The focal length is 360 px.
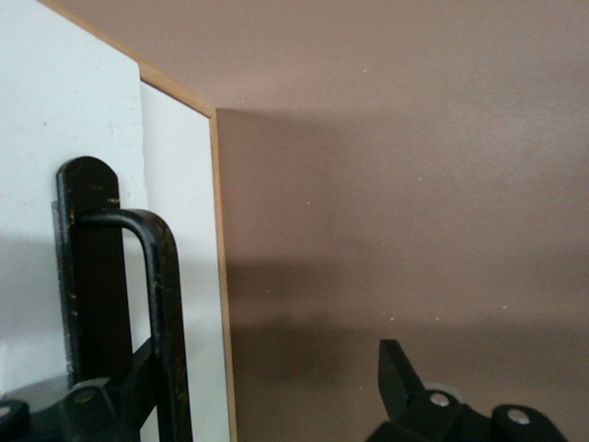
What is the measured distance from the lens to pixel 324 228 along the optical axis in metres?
0.278

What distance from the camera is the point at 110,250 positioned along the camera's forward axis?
15.0 cm

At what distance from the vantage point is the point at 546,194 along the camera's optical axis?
241 millimetres

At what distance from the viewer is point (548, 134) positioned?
240 mm

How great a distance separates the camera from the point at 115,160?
0.531 feet

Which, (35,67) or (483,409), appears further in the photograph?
(483,409)

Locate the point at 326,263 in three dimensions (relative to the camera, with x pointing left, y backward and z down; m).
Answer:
(-0.023, -0.279, 0.030)

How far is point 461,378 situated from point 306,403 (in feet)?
0.398

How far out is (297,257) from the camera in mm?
284

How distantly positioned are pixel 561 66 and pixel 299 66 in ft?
0.591

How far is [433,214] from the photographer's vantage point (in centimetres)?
25.9

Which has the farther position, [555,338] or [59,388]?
[555,338]

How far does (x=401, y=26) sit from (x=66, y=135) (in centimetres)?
23.2

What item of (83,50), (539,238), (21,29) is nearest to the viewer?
(21,29)

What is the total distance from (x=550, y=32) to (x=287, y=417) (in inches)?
13.47

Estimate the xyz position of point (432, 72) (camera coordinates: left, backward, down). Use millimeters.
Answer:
(-97, -255, -110)

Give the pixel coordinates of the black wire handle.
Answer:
(160, 276)

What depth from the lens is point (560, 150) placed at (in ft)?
0.782
